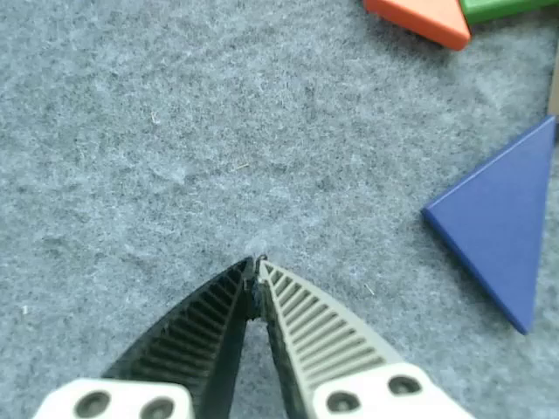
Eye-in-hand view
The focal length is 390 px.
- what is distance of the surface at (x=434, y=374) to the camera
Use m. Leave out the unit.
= 0.125
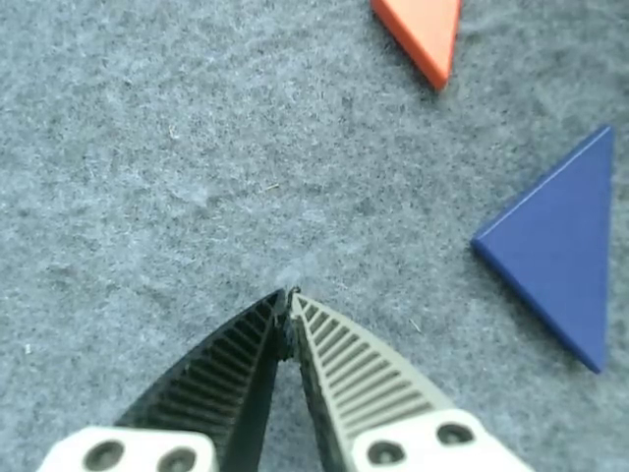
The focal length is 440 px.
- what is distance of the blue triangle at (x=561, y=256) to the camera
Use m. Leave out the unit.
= 0.117
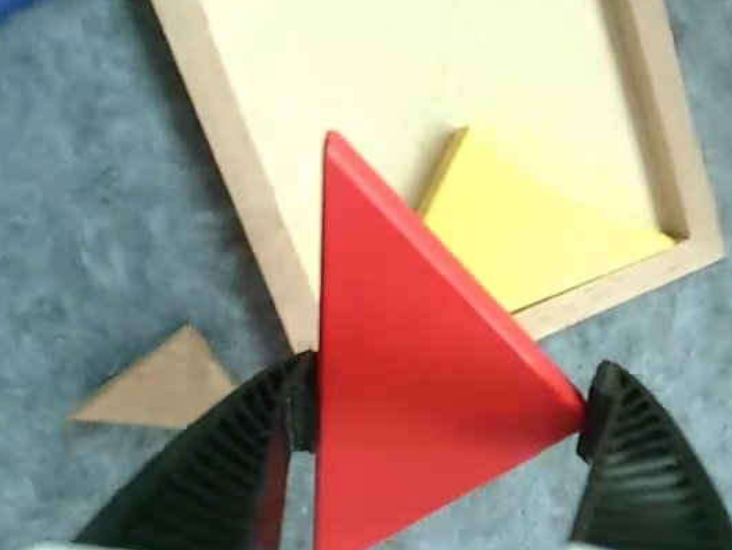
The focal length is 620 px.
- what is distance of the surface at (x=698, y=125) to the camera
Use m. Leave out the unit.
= 0.176
